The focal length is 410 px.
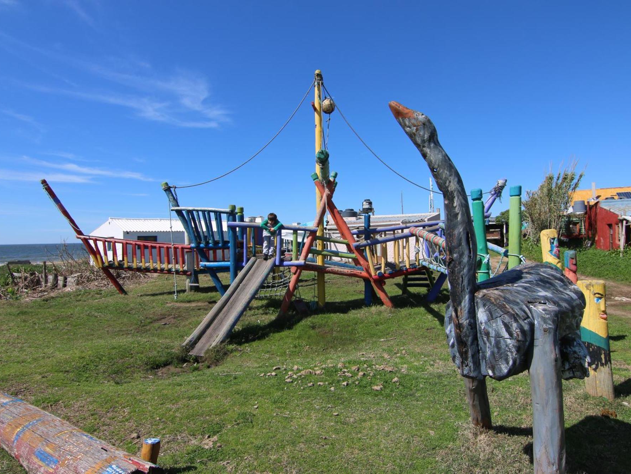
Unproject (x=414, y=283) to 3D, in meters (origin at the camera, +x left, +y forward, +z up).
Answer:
(-2.64, 10.79, -1.26)

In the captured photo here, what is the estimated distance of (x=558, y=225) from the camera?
22299mm

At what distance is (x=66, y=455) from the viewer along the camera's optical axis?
3260mm

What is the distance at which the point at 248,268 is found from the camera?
8884 millimetres

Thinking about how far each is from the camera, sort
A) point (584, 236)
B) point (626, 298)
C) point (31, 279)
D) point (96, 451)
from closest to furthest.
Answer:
point (96, 451) → point (626, 298) → point (31, 279) → point (584, 236)

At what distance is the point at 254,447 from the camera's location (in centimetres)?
373

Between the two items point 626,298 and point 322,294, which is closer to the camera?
point 322,294

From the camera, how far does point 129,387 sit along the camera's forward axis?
538 centimetres

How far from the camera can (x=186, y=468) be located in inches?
135

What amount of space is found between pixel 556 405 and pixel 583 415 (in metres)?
2.23

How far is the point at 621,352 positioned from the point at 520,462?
4373 mm

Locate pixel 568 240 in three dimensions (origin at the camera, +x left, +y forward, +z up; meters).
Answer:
(-14.06, 22.14, -0.18)

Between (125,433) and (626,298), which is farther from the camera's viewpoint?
(626,298)

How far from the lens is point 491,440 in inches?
140

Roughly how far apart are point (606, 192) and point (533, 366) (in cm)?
3239

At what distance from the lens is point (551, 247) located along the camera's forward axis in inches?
177

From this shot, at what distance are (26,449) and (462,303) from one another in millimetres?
3819

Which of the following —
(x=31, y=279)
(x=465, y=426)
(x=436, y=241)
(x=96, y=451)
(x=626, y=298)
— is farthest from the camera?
(x=31, y=279)

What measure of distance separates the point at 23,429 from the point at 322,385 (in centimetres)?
306

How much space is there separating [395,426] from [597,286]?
2.76 meters

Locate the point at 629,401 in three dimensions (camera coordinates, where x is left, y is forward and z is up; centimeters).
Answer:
(-338, 428, -178)

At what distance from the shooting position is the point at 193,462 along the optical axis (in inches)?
138

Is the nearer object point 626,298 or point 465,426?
point 465,426
